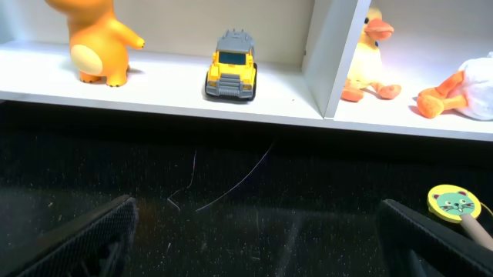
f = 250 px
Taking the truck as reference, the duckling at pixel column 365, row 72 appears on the right side in the photo.
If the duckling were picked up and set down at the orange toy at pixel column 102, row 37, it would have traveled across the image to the left.
